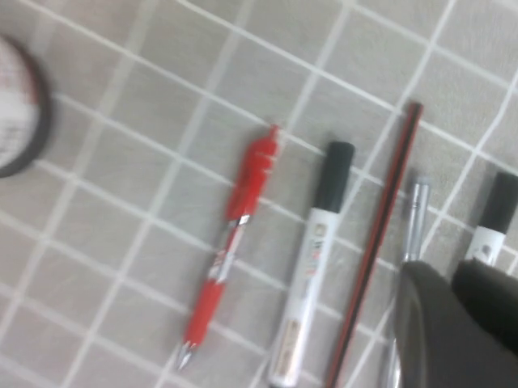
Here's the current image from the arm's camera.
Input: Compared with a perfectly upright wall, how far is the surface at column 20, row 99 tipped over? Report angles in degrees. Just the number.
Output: 39
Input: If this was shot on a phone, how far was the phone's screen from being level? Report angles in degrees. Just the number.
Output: 4
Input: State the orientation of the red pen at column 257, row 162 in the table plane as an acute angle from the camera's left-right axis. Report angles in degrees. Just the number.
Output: 69
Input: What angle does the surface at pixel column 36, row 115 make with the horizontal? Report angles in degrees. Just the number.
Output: 83
